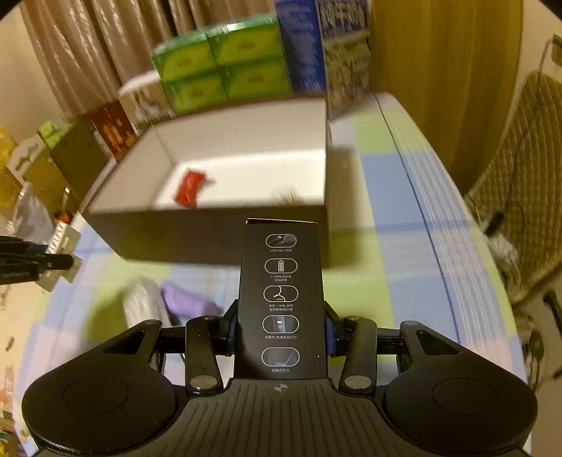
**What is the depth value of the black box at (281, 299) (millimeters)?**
106 millimeters

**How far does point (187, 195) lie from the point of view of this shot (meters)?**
0.427 meters

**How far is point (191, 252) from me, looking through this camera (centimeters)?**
32.5 centimeters

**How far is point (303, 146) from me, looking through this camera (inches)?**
17.3 inches

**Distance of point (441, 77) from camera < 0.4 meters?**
no

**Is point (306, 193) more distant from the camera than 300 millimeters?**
yes

